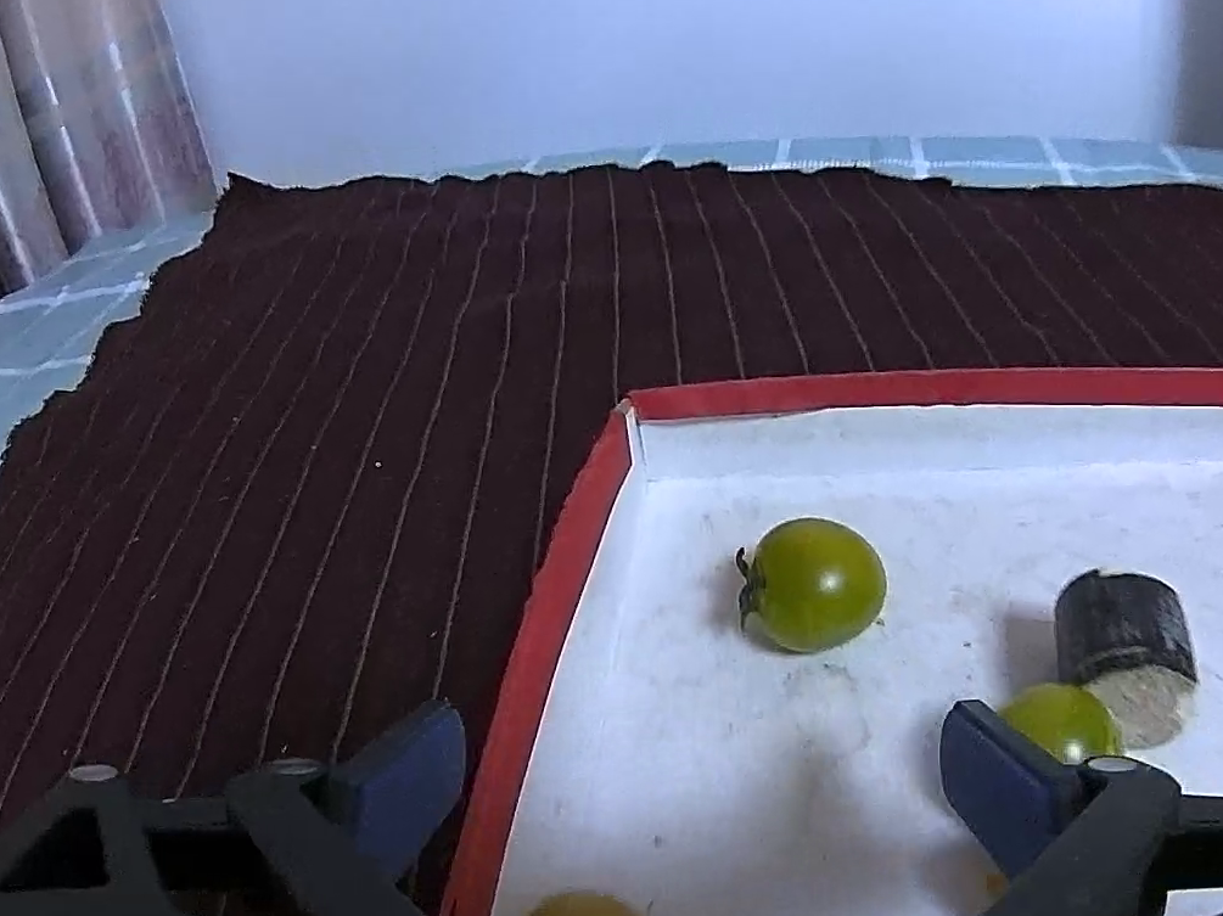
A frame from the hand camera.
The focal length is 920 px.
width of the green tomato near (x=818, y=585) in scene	3.6 centimetres
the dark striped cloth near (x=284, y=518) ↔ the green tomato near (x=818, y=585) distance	20.2 centimetres
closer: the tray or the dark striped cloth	the tray
